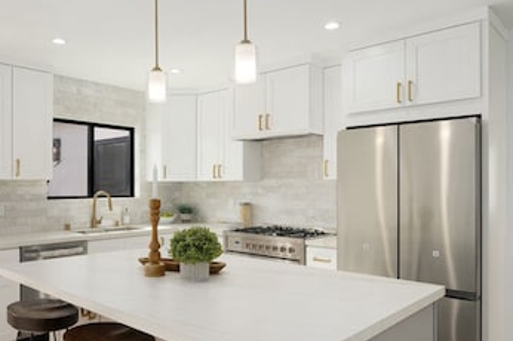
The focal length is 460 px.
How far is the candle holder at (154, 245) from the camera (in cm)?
219.3
